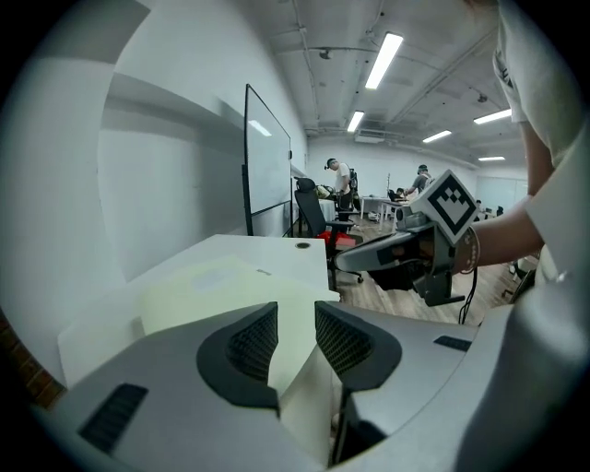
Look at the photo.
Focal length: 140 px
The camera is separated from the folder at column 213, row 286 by 235 millimetres.
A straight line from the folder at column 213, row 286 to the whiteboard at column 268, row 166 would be 1098 millimetres long.
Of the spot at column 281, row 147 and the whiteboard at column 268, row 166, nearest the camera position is the whiteboard at column 268, row 166.
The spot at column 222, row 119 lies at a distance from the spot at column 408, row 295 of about 2134 millimetres.
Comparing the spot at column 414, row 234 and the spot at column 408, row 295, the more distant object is the spot at column 408, row 295.
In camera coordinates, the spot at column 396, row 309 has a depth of 982 millimetres.
